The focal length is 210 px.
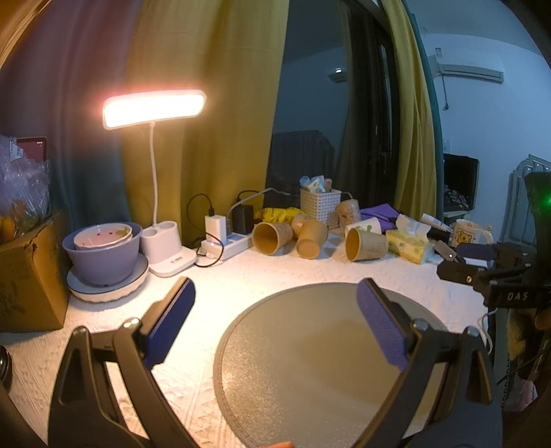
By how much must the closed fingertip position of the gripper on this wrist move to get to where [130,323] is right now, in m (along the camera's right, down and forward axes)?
(-0.060, 0.007, -0.064)

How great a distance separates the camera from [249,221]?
514mm

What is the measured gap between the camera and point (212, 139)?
43.7 cm

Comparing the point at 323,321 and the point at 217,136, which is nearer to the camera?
the point at 323,321

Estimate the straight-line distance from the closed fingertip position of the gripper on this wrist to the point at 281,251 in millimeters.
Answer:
359

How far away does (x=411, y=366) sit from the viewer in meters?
0.047

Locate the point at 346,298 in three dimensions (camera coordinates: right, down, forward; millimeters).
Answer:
(116, 120, 307)

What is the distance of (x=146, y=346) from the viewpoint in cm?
6.1

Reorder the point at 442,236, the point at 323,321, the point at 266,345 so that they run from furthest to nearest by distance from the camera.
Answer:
the point at 442,236 > the point at 323,321 > the point at 266,345

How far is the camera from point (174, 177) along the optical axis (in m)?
0.393

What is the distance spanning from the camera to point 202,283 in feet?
1.134

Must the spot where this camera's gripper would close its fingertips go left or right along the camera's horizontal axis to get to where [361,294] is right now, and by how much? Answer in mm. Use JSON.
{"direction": "right", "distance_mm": 49}

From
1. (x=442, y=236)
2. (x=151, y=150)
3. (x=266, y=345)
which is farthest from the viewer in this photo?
(x=442, y=236)

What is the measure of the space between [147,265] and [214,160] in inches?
10.66

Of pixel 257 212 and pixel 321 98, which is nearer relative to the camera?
pixel 257 212

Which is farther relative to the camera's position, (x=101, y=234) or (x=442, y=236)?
(x=442, y=236)

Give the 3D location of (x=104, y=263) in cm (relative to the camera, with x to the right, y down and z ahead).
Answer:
(-26.1, 6.2, 24.4)

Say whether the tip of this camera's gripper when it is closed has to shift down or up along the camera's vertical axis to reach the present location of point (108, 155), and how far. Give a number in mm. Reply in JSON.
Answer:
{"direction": "up", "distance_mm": 162}

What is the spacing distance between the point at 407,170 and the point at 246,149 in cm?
98.6

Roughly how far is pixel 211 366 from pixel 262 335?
0.248 feet

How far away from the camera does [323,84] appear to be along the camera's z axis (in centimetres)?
98.8

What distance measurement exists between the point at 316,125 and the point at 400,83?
59.9 cm

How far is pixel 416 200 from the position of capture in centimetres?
102.0

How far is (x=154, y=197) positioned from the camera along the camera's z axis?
1.174ft

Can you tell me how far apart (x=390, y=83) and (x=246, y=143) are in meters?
1.081

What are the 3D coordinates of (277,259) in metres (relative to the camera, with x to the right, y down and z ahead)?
(0.009, 0.078, 0.450)

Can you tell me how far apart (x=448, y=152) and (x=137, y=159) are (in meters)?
2.248
